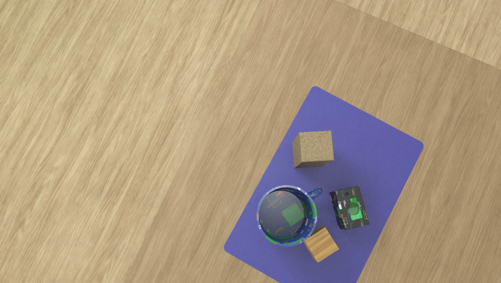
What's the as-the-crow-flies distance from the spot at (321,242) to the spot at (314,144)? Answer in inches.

7 inches

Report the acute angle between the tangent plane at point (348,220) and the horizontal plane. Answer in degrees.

0°

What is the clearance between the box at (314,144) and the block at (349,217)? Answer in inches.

2 inches

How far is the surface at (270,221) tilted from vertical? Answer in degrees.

90°

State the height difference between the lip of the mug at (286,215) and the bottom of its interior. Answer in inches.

4 inches

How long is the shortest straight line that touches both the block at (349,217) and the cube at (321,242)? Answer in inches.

1 inch

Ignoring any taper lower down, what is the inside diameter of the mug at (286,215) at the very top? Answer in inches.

3 inches

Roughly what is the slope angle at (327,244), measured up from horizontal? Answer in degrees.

0°

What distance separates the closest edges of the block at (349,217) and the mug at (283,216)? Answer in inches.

1 inch

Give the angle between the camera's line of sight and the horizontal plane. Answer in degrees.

81°

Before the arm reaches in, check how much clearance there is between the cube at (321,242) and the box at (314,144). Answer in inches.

4 inches

